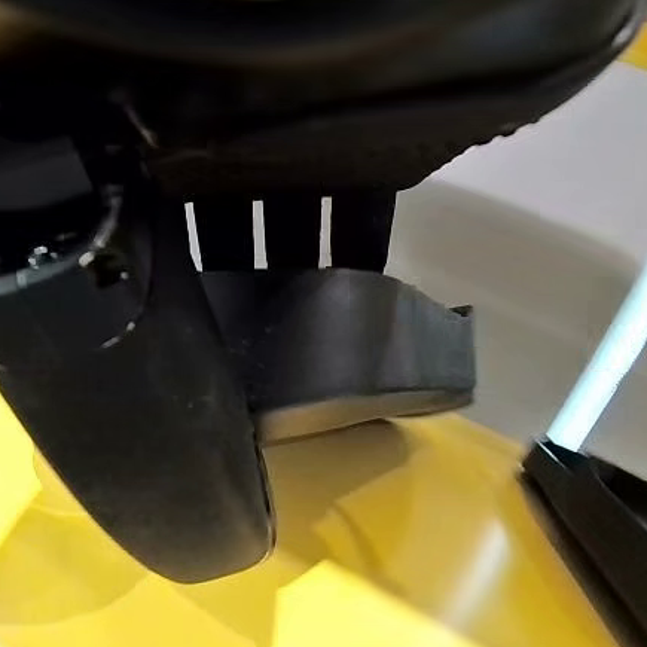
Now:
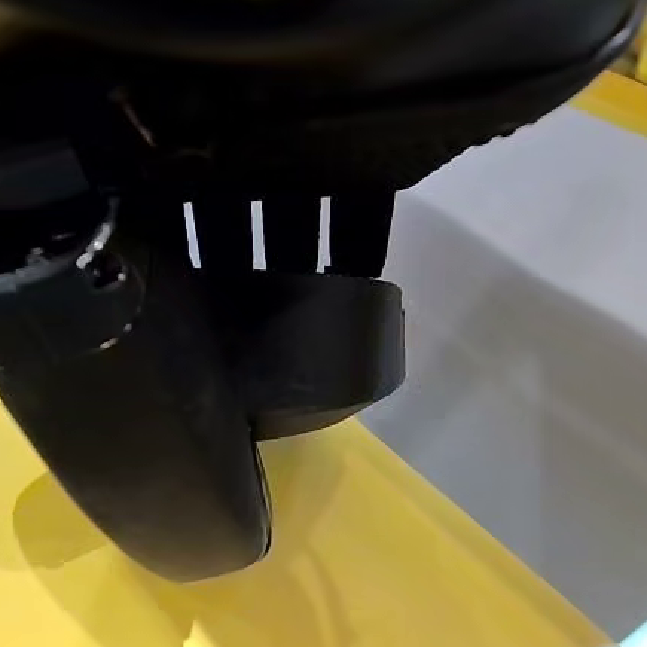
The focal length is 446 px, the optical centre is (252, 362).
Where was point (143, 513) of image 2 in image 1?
on the gripper
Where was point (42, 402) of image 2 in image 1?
on the gripper
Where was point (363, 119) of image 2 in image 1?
on the gripper
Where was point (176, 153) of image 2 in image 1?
on the gripper
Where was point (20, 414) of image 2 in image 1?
on the gripper
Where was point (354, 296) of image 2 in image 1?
on the gripper
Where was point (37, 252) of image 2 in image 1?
on the gripper
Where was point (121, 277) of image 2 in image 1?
on the gripper
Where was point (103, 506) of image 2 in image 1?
on the gripper
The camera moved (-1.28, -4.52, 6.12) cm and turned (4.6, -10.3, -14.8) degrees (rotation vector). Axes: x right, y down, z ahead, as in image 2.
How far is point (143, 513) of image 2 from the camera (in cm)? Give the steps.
Same point in image 1: it moves with the camera, so can't triangulate
Estimated depth: about 7.8 cm
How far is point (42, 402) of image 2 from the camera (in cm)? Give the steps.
Same point in image 1: it moves with the camera, so can't triangulate
Estimated depth: about 6.6 cm
